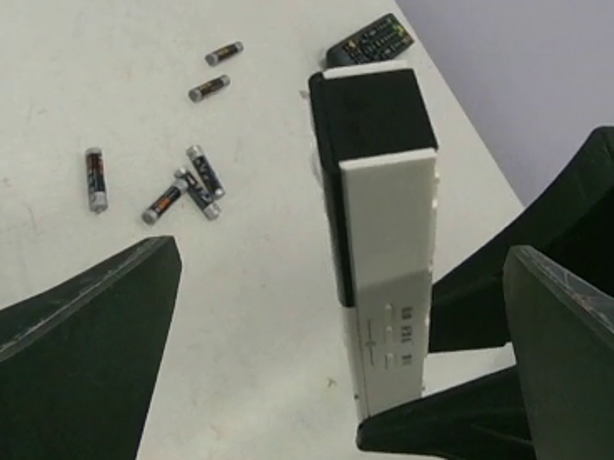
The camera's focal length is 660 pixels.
From where this photo was taken, how far away is the remote control near (x=374, y=240)?
0.136 m

Which is further into the scene, the surface at (x=150, y=120) or the surface at (x=506, y=84)?
the surface at (x=506, y=84)

Which object lies further away from the lens, the surface at (x=479, y=10) or the surface at (x=72, y=372)?
the surface at (x=479, y=10)

Measure how far the surface at (x=479, y=10) and the remote control near (x=374, y=240) are from each other.
0.737 m

distance camera the surface at (x=543, y=79)
0.764 m

